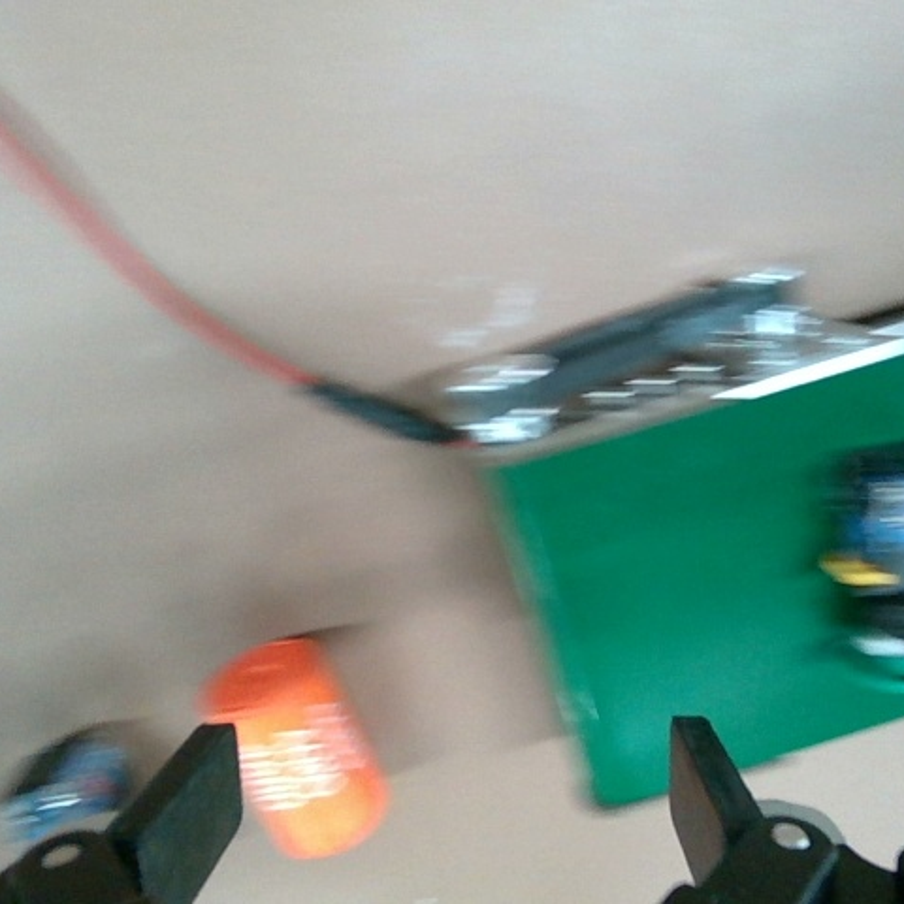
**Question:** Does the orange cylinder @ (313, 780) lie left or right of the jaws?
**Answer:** left

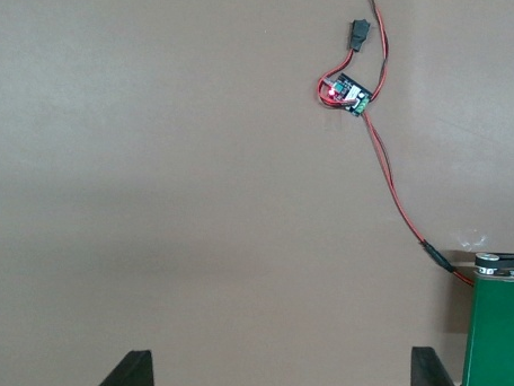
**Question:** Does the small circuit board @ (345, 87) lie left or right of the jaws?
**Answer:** right

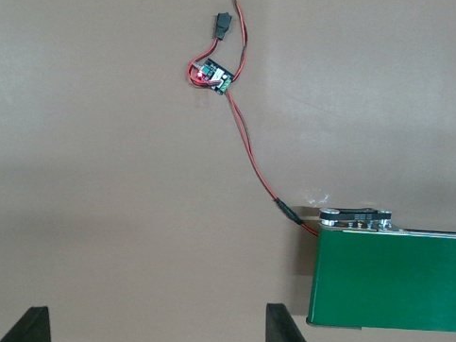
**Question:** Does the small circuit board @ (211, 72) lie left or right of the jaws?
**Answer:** right

